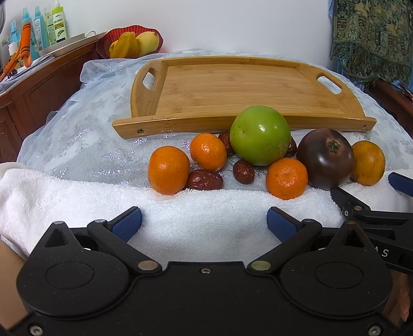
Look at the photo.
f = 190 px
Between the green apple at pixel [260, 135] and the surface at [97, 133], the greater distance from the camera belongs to the surface at [97, 133].
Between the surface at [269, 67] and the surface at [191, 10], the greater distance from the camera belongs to the surface at [191, 10].
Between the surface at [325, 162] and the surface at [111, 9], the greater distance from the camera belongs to the surface at [111, 9].
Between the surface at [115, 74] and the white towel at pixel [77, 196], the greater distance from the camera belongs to the surface at [115, 74].
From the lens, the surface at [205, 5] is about 52.8 cm away.
